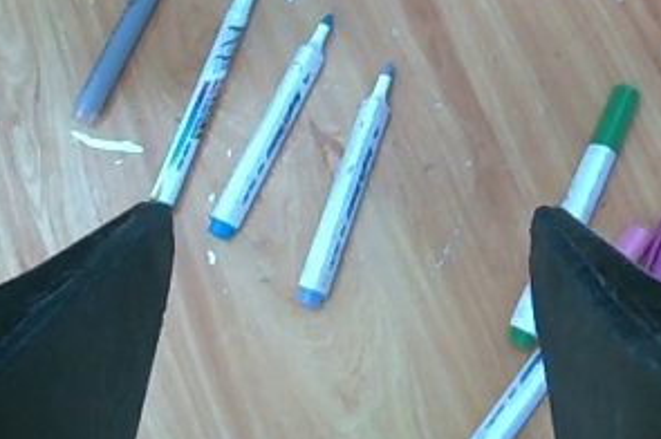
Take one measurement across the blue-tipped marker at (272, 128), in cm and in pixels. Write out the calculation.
Actual size ≈ 11.0 cm
Edges: (217, 235), (331, 16)
Apparent size = √((331 - 217)² + (235 - 16)²) = 247 px
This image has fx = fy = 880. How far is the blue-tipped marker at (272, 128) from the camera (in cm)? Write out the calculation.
Depth = focal length × actual size / apparent size = 880 × 11.0 / 247 = 39.2 cm
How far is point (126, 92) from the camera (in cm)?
39.9
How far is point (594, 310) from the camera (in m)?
0.105
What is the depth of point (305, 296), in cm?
36.5
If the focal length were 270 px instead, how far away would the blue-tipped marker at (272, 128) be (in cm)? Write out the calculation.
Depth = focal length × actual size / apparent size = 270 × 11.0 / 247 = 12.0 cm
